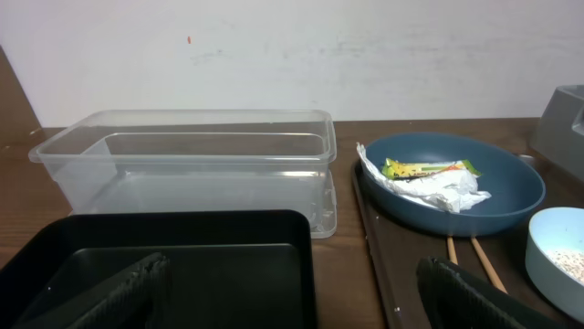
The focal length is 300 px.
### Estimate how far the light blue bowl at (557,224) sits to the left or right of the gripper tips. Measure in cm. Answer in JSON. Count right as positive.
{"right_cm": 26}

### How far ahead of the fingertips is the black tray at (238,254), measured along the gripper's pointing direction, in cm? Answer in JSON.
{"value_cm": 17}

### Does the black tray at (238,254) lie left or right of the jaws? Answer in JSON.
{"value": "left"}

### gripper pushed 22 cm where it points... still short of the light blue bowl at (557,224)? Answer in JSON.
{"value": false}

